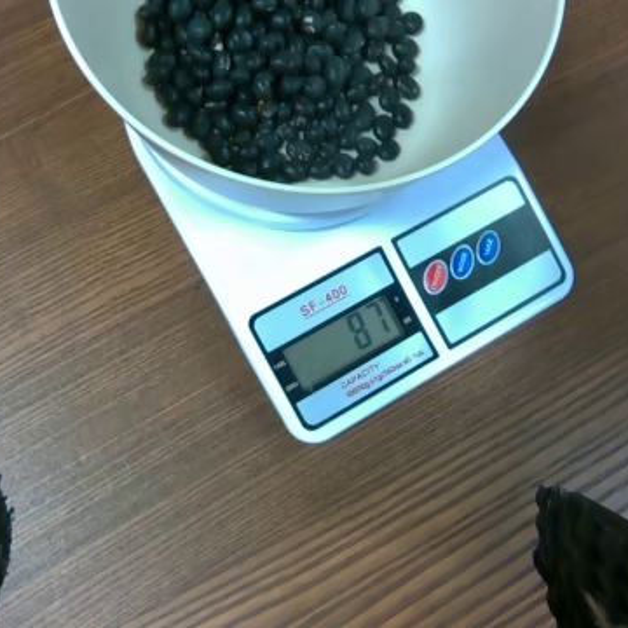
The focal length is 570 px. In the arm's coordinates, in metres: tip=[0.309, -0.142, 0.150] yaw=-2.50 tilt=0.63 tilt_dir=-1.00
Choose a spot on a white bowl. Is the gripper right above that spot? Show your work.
White bowl: at (487, 37)
Spot straight below the gripper: (263, 451)
Offset right in the image ~ 0.083 m
Offset up in the image ~ 0.161 m
Image right, in the arm's axes = (cos(yaw), sin(yaw)) = (cos(-2.50), sin(-2.50)) = (-0.801, -0.598)
Image up, in the arm's axes = (-sin(yaw), cos(yaw)) = (0.598, -0.801)
Move = offset right * image right + offset up * image up = 0.083 * (-0.801, -0.598) + 0.161 * (0.598, -0.801) = (0.030, -0.179) m
Goal = tip + move = (0.309, -0.142) + (0.030, -0.179) = (0.339, -0.321) m
Length of the move = sqrt(0.030**2 + (-0.179)**2) = 0.181 m
Lined up (within 0.02 m)? 0.181 >= 0.02, so no
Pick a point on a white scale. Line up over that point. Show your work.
White scale: at (363, 295)
Spot straight below the gripper: (263, 451)
Offset right in the image ~ 0.042 m
Offset up in the image ~ 0.067 m
Image right, in the arm's axes = (cos(yaw), sin(yaw)) = (cos(-2.50), sin(-2.50)) = (-0.801, -0.598)
Image up, in the arm's axes = (-sin(yaw), cos(yaw)) = (0.598, -0.801)
Move = offset right * image right + offset up * image up = 0.042 * (-0.801, -0.598) + 0.067 * (0.598, -0.801) = (0.006, -0.079) m
Goal = tip + move = (0.309, -0.142) + (0.006, -0.079) = (0.315, -0.221) m
Length of the move = sqrt(0.006**2 + (-0.079)**2) = 0.079 m
Lined up already (within 0.02 m)? 0.079 >= 0.02, so no
